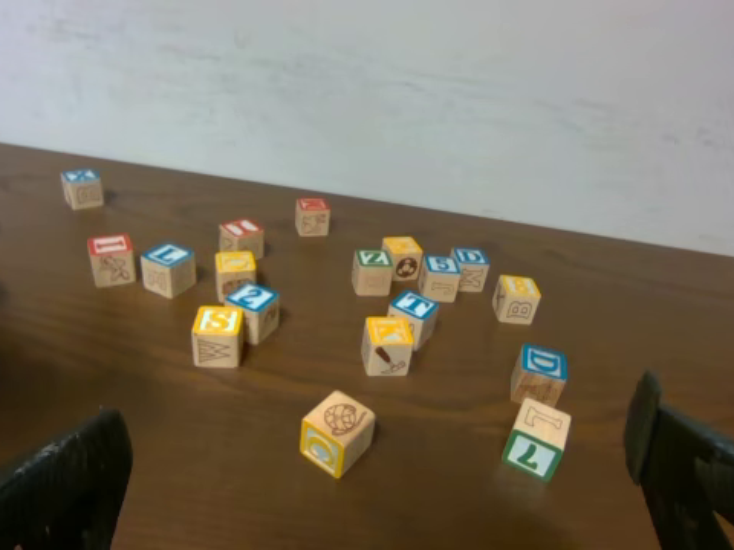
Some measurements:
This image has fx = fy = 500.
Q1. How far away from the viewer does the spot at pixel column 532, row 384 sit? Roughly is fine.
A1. It's 0.33 m away.

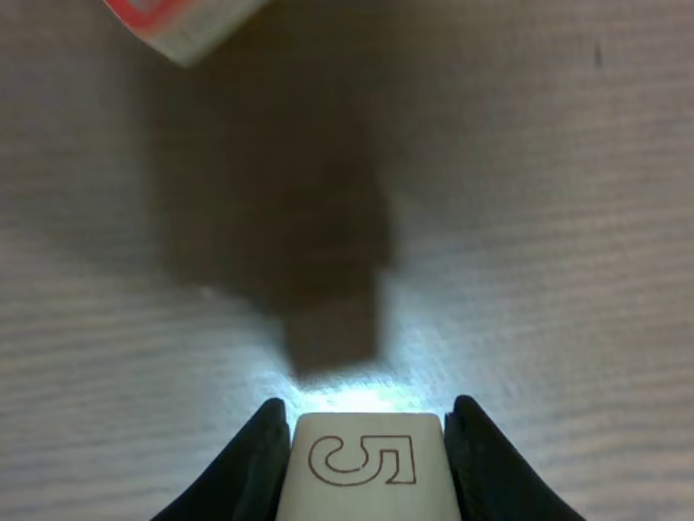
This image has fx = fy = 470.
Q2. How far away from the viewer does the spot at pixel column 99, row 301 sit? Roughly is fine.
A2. It's 0.12 m away.

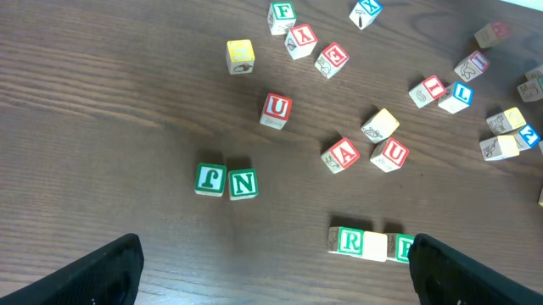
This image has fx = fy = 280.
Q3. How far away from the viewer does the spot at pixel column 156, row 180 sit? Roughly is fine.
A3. It's 0.31 m away.

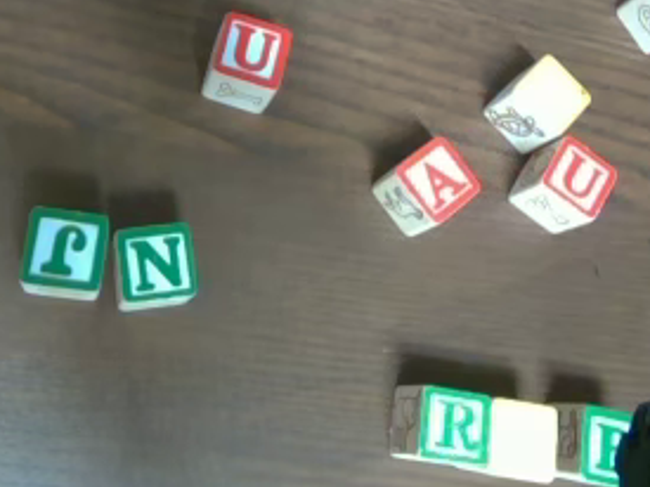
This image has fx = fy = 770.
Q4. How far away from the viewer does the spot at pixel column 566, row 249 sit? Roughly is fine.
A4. It's 0.39 m away.

